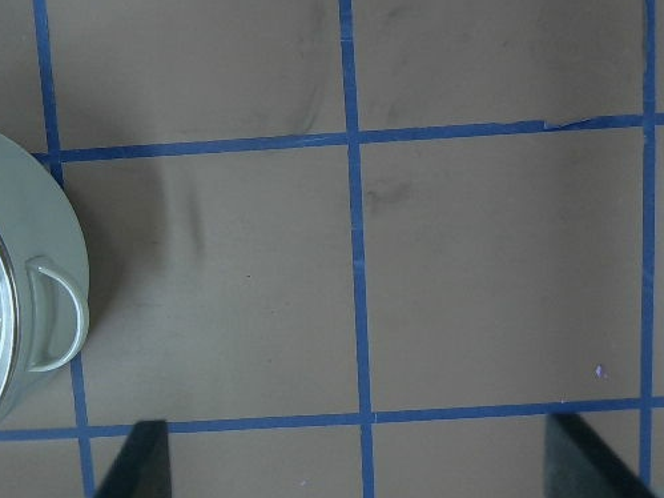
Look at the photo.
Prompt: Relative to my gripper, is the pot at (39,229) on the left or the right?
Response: To center on the pot at (39,229), the arm must translate left.

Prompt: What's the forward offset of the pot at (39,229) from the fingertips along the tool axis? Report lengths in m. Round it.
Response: Counting only the direction the gripper points, the pot at (39,229) is ahead of the jaw tips by 0.28m.

